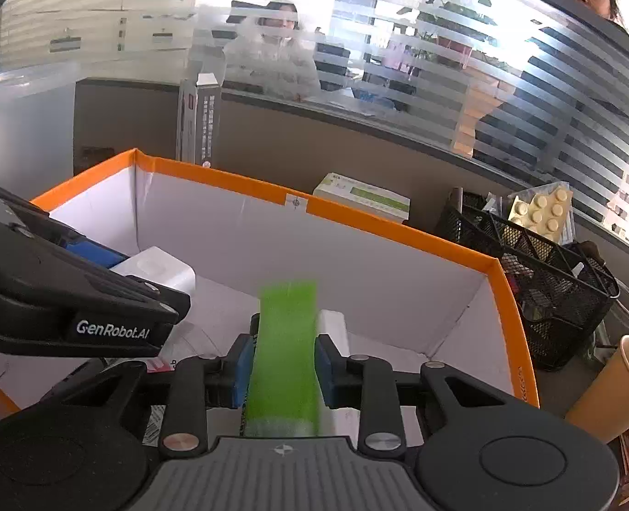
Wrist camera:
**Quick one: depth of the spot at (159, 190) in mm? No need to be exact. Just the number.**
248

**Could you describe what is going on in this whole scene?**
A black gripper holds a bright green item over a large white box with an orange rim, while another black device marked GenRobot.AI reaches in from the left. Behind the box are a small white and green carton, a black mesh basket holding a blister pack, and a striped glass partition.

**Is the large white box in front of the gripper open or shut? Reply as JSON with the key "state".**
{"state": "open"}

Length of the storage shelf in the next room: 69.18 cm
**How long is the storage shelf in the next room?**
The storage shelf in the next room is 69.18 cm long.

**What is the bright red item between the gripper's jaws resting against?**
The item is green, not red.

